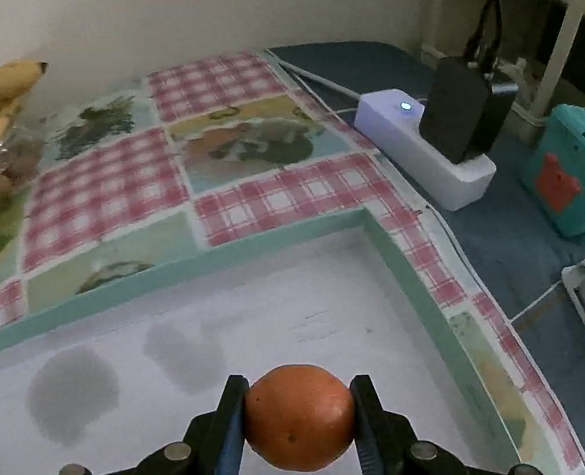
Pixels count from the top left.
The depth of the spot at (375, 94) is 27.4 cm.
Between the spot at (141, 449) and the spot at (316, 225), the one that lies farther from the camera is the spot at (316, 225).
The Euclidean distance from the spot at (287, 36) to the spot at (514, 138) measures 29.5 cm.
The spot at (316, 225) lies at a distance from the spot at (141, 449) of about 13.8 cm.
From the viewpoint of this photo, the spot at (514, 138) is 31.2 cm away.
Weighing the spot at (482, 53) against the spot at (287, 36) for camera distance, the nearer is the spot at (482, 53).
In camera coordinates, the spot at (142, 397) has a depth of 14.5 cm.
